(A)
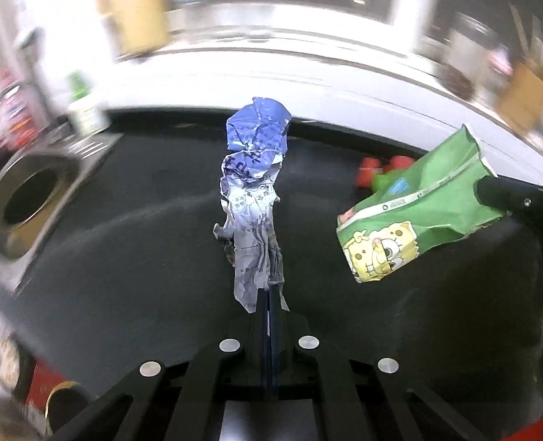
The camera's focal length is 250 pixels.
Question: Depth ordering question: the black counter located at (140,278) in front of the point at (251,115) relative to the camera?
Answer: nope

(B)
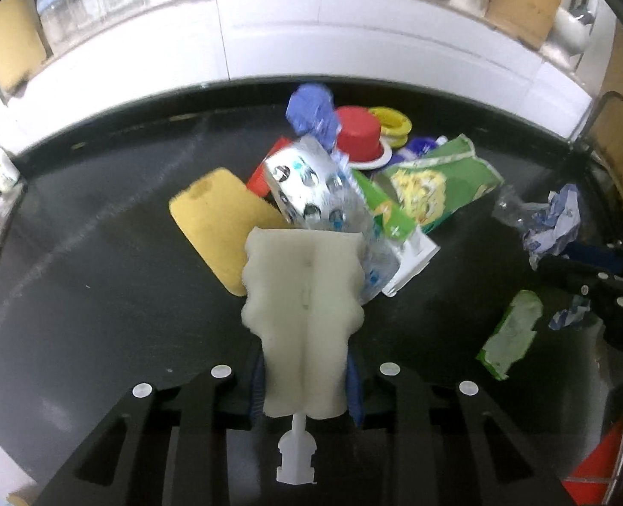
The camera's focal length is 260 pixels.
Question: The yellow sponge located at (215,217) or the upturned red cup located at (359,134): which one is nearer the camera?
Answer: the yellow sponge

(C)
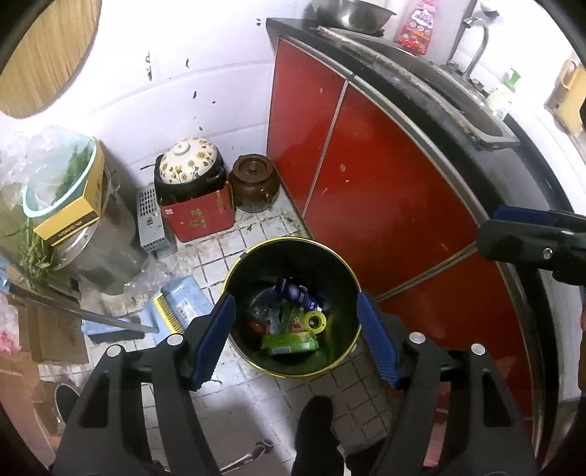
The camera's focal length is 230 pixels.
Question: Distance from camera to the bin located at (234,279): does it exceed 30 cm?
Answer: yep

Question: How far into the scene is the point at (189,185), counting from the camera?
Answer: about 66.4 cm

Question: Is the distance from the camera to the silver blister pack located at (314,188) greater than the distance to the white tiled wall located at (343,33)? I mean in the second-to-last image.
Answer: nope

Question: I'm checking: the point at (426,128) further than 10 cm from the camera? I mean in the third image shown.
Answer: yep

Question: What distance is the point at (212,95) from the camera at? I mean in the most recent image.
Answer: about 63.8 cm

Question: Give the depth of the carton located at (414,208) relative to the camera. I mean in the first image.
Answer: about 15.0 cm

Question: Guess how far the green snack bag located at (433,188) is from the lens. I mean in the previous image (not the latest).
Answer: about 18.6 cm

